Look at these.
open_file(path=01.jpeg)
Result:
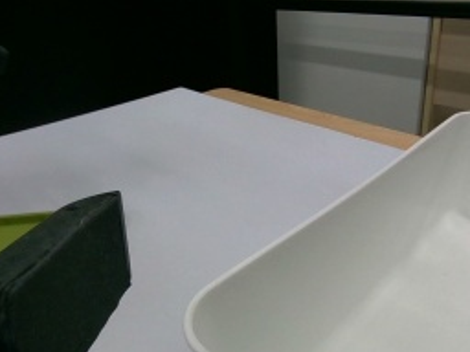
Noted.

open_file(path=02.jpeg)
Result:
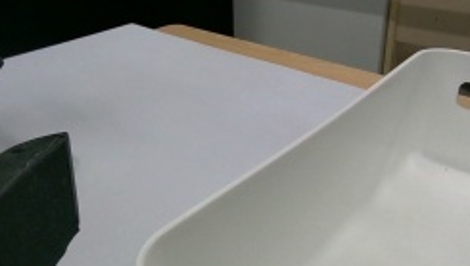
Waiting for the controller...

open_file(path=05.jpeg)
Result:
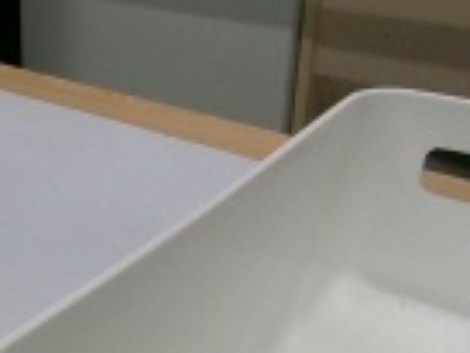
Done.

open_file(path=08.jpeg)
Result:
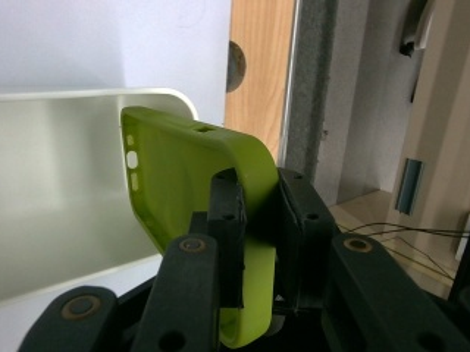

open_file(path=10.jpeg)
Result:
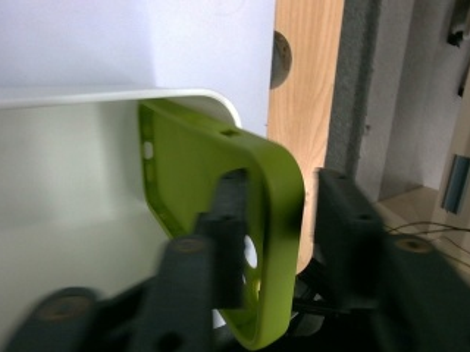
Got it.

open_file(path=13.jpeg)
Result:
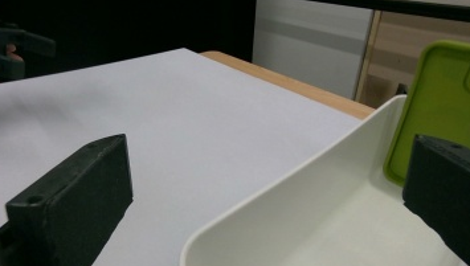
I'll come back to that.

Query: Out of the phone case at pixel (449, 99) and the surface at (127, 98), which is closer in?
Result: The phone case at pixel (449, 99).
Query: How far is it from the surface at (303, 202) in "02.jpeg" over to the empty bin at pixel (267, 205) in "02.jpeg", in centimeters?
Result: 3.5 centimetres.
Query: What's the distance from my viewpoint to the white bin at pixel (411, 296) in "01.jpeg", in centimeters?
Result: 25.4 centimetres.
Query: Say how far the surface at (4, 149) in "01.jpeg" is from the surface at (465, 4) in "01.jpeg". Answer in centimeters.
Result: 103.7 centimetres.
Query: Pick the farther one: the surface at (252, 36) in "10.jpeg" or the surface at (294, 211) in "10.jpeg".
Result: The surface at (252, 36) in "10.jpeg".
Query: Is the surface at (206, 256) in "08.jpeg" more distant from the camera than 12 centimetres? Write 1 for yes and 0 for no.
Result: 0
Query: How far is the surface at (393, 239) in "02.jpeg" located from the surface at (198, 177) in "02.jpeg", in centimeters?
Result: 15.5 centimetres.
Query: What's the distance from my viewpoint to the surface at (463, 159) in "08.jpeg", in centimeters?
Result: 105.3 centimetres.
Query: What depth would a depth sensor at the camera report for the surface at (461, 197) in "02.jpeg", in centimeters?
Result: 29.9 centimetres.
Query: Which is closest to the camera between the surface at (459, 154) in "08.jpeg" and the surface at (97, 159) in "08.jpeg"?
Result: The surface at (97, 159) in "08.jpeg".
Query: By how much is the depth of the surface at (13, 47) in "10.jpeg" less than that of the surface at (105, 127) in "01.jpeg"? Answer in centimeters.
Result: 44.9 centimetres.
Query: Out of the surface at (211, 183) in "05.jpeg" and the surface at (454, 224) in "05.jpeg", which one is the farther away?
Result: The surface at (211, 183) in "05.jpeg".
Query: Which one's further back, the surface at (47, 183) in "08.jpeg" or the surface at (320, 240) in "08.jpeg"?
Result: The surface at (47, 183) in "08.jpeg".
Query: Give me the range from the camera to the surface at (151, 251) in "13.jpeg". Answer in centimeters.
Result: 24.0 centimetres.
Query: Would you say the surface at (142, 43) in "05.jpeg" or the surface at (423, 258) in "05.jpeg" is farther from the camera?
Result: The surface at (142, 43) in "05.jpeg".
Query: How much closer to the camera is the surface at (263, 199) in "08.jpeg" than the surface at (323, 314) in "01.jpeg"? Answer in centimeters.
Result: 12.9 centimetres.
